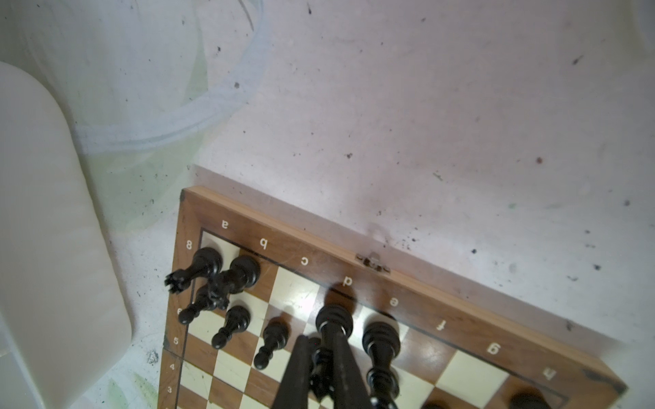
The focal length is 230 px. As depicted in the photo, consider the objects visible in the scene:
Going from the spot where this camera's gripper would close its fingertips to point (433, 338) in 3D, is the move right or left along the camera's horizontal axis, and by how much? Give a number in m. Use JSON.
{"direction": "right", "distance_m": 0.059}

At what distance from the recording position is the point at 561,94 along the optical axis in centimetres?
9.5

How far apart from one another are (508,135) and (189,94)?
16.8 cm

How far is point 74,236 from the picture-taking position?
156 millimetres

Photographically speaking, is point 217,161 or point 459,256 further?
point 217,161

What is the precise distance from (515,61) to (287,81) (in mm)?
102

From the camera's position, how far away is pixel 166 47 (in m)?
0.13

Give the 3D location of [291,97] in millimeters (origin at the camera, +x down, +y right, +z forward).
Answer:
(-59, -16, 121)

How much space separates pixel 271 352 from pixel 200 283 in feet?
0.20

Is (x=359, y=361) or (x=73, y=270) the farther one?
(x=73, y=270)

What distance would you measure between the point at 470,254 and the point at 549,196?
0.04 metres

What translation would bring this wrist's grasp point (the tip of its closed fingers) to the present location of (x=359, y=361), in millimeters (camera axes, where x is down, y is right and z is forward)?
(28, 23, 38)

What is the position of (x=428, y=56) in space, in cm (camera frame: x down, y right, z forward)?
(-6.7, 4.8, 10.3)

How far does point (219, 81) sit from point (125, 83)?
6.7 cm

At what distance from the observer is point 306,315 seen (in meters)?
0.13

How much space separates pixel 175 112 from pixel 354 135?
11.1cm

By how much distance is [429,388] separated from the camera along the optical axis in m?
0.13

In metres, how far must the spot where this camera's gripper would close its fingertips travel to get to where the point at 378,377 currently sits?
0.03

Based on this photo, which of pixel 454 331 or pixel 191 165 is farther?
pixel 191 165

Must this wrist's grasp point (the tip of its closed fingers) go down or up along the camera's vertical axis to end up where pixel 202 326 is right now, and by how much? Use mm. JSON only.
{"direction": "down", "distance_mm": 20}

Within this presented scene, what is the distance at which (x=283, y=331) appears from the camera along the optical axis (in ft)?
0.45

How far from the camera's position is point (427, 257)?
124 millimetres

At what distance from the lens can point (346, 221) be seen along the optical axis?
5.14 inches

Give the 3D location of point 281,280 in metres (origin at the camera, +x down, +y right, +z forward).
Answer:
(0.035, -0.023, 0.133)

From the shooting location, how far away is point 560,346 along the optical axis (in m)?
0.11
